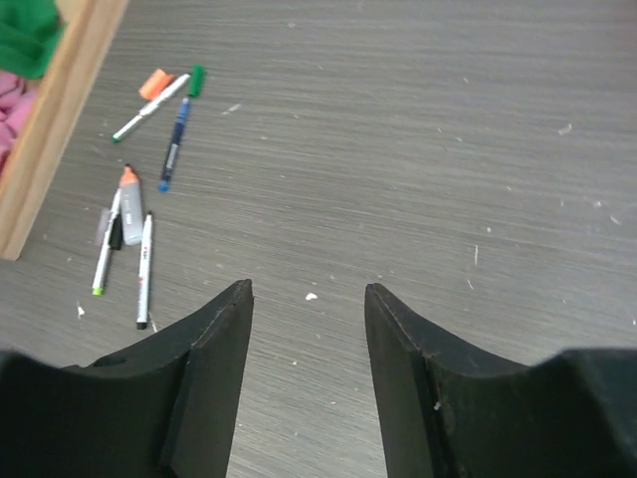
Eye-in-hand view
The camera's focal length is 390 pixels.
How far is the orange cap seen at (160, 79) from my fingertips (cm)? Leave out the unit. 43.3
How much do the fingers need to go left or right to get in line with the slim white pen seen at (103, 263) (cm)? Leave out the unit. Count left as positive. 23.9
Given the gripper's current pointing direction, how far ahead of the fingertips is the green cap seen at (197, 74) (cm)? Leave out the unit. 37.8
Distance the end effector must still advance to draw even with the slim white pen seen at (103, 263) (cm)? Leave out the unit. 18.6
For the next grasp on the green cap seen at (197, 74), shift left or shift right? left
